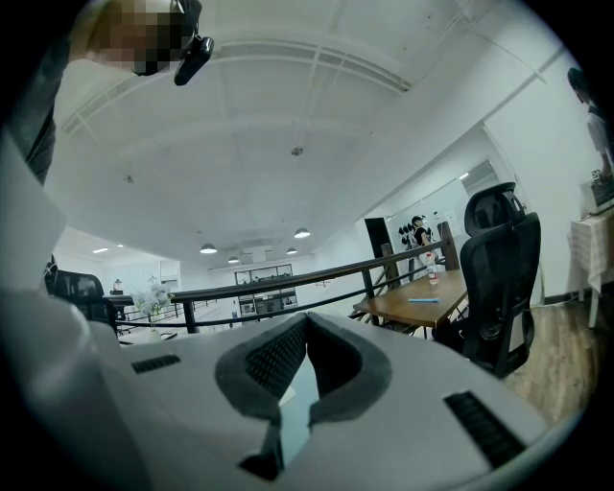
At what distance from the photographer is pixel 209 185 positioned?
2.988m

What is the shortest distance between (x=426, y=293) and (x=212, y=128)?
3.425 m

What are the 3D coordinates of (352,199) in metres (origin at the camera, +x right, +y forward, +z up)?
(1.176, 3.522, 1.129)

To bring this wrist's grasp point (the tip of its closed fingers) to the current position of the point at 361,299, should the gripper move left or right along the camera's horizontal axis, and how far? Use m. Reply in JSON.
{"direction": "right", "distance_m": 1.021}

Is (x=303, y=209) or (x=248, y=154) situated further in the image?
(x=303, y=209)

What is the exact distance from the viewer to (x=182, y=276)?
4500 mm

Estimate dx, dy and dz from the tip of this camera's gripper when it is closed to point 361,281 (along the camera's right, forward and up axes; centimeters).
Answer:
(97.9, 233.4, -61.4)

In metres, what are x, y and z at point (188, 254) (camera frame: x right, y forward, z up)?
(-5.312, 5.454, -0.477)

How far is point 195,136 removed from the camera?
5.947 feet

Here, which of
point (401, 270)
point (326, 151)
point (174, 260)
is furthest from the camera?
point (174, 260)

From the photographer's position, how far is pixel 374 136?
2356 millimetres

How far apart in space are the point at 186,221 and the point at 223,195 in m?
1.695

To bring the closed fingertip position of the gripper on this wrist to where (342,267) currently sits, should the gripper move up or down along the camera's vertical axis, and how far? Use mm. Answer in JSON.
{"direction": "down", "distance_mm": 128}

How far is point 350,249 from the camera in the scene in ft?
14.899

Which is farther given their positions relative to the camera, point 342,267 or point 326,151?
point 326,151

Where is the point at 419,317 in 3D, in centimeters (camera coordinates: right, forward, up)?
(46.8, 47.0, -30.6)

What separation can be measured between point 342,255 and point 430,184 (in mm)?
3439

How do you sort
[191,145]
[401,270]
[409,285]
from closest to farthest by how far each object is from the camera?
[409,285]
[191,145]
[401,270]

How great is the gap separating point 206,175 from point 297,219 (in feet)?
11.318

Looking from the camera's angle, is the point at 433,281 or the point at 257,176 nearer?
the point at 433,281

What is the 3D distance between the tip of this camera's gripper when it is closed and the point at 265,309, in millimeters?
8497

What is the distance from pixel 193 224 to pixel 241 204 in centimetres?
189.2

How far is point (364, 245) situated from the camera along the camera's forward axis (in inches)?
155.61

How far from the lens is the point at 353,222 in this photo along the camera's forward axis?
3805 mm

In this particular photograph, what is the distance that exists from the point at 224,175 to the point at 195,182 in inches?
29.78

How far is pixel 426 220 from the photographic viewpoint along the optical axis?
10.684 ft

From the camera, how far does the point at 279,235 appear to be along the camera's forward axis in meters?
6.357
